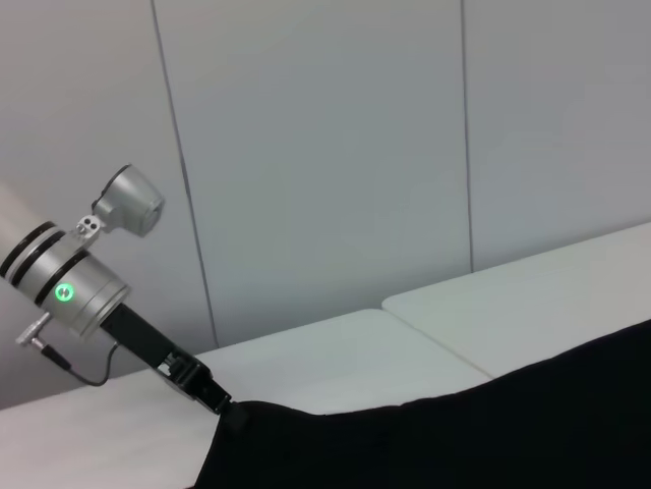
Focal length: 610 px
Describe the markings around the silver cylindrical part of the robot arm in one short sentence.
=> It has dark bands running around it.
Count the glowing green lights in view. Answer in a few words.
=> One green light
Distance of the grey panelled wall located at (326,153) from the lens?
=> 0.837 m
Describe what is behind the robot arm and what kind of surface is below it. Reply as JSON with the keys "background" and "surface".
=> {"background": "plain grey panelled wall", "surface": "white tabletops"}
